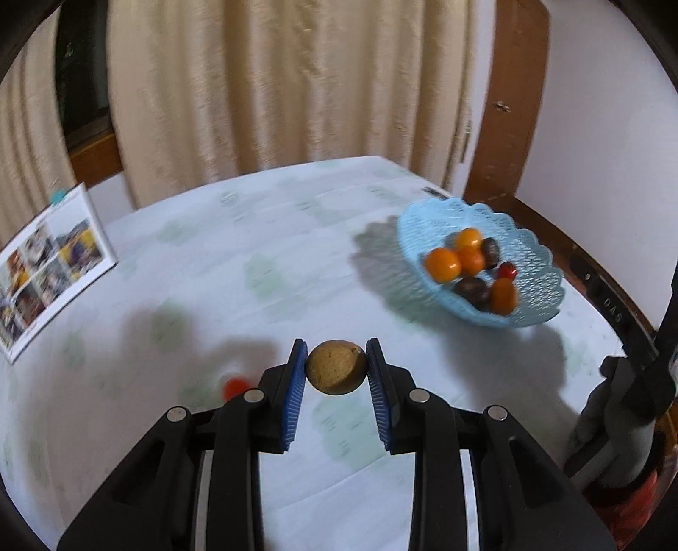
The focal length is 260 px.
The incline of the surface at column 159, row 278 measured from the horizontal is 0 deg.
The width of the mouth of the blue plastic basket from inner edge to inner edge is 202 millimetres.
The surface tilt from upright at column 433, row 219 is 36 deg.
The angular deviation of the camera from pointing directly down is 46 deg.
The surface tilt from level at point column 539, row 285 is 49 deg.
